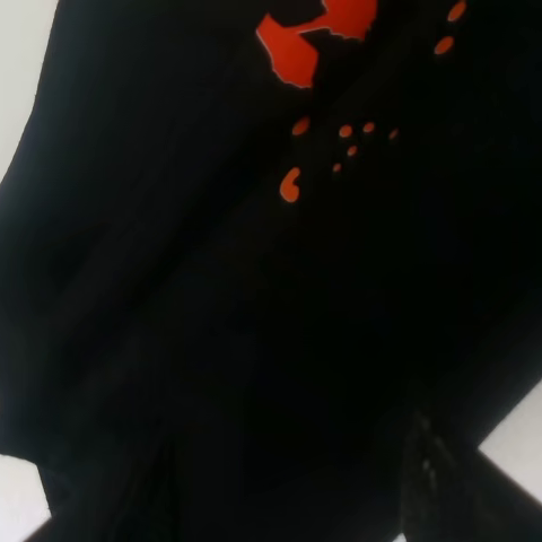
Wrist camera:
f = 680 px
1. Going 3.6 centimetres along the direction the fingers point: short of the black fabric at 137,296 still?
yes
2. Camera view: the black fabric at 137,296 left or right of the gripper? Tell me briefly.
For alignment with the black fabric at 137,296, the direction of travel is left.
